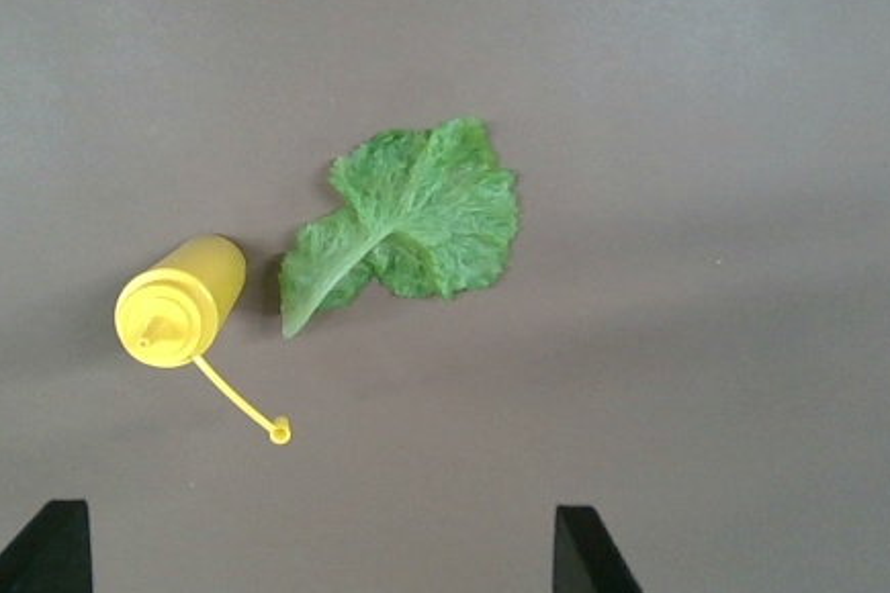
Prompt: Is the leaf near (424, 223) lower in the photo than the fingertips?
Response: no

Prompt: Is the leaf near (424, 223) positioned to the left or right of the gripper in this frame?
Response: right

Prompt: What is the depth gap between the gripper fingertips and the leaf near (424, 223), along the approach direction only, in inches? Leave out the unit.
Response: 13.1

